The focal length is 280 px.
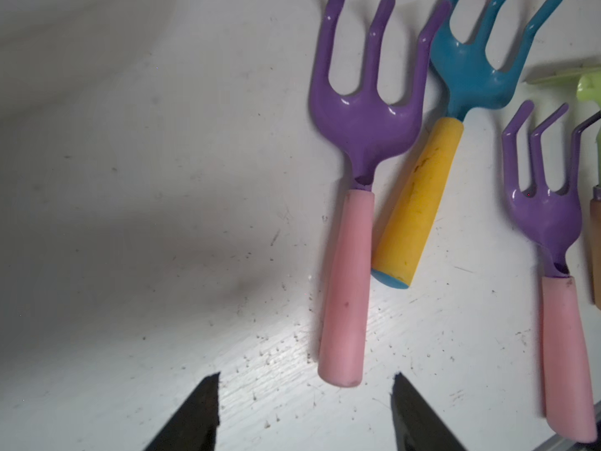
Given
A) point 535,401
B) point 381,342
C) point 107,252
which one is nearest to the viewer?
point 107,252

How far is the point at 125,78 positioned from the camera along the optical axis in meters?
0.151

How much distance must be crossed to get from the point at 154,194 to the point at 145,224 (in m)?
0.015

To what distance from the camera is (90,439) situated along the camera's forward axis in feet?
0.477

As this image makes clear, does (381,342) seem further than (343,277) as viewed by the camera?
Yes

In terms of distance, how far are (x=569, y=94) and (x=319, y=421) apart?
282 mm

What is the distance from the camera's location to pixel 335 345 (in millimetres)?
148

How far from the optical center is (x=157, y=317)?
0.500ft

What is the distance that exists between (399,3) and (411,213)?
0.130 m

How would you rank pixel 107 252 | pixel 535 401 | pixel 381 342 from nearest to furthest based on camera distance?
pixel 107 252, pixel 381 342, pixel 535 401

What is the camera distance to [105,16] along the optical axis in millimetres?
148

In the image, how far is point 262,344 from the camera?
0.163 m

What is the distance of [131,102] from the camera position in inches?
5.95

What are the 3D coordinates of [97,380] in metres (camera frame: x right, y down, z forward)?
(-0.105, 0.075, 0.147)

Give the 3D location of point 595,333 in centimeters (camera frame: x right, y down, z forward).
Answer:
(22.8, 7.8, 21.0)

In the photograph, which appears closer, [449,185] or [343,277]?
[343,277]

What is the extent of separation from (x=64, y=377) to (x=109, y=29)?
17.0cm

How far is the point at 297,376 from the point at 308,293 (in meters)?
0.046

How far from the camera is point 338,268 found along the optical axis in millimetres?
154

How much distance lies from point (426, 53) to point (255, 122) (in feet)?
0.380

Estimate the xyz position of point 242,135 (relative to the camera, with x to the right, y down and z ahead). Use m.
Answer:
(-0.033, -0.048, 0.162)

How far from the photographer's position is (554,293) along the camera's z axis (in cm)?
18.8
